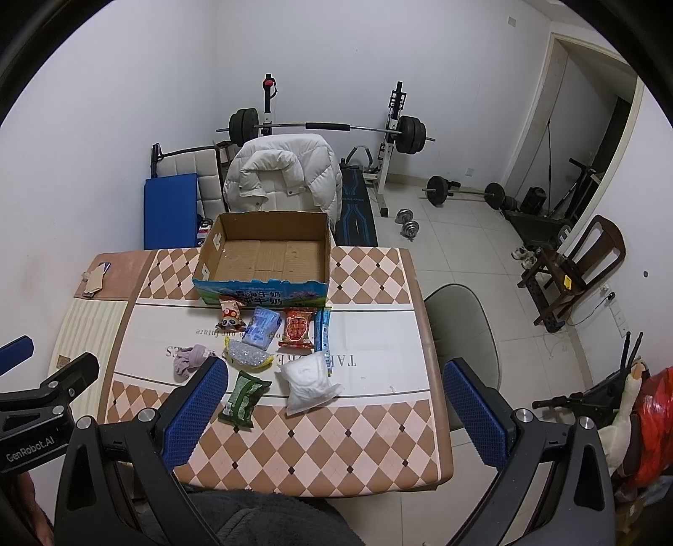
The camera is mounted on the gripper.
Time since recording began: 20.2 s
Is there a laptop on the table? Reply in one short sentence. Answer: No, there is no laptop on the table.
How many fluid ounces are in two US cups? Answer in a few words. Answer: 16 fluid ounces
depth of the crumpled purple cloth at (188, 359)
Measure in inches. Tell me briefly. Answer: 19.7 inches.
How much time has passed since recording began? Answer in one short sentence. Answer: 20.2 seconds have passed since recording began.
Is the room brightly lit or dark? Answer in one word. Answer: Bright
Compute the depth of the white pouch at (308, 379) in camera coordinates. Measure in inches. Tell me briefly. Answer: 19.2 inches.
In three-dimensional space, how far apart are the grey chair at (466, 332) and the white pouch at (308, 379)? Measure in inches. Answer in a sentence. Answer: That's roughly 14.8 inches.
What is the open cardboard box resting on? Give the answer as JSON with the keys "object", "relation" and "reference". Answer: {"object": "open cardboard box", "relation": "on", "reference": "table"}
hey which is further back, the grey chair at (466, 332) or the green bag at (244, 397)
Answer in a sentence. Answer: The grey chair, it's more distant.
